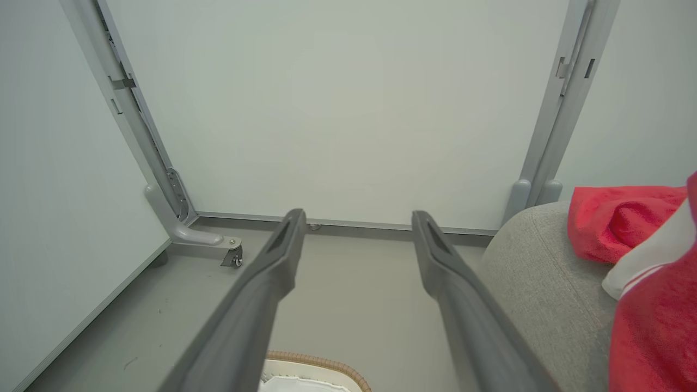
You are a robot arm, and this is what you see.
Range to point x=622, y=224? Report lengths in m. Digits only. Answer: 0.233
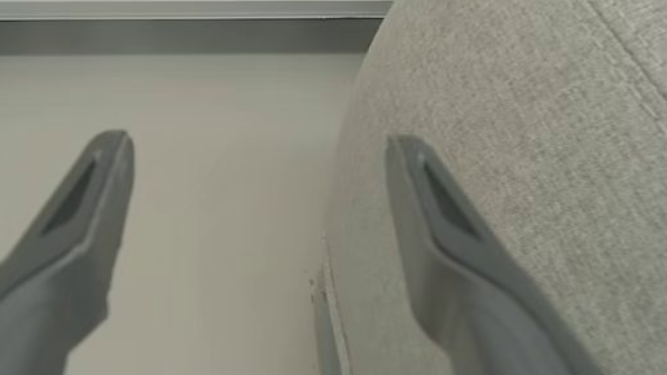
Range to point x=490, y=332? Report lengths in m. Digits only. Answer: 0.081
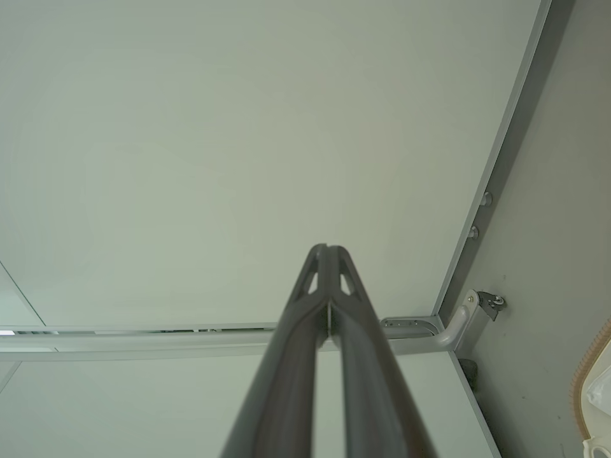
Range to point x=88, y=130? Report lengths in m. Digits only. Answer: 0.567
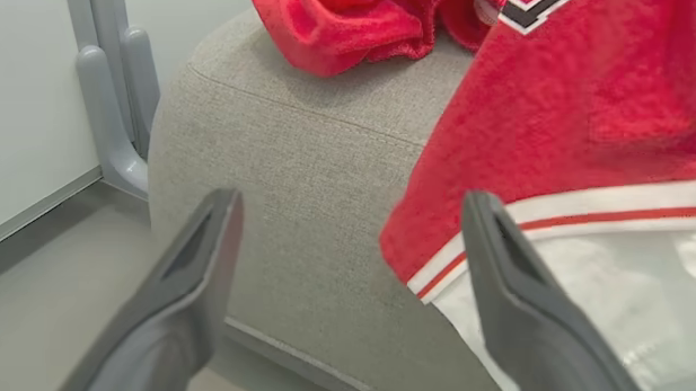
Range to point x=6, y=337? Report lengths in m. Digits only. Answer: 0.554
